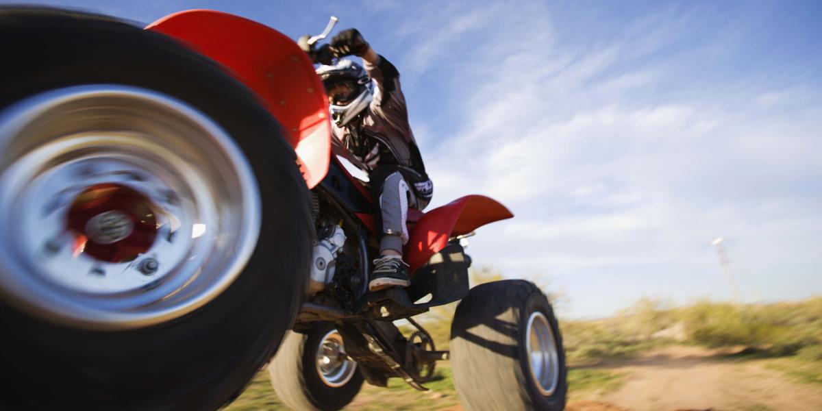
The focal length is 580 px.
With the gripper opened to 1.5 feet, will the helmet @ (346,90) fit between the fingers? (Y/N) Y
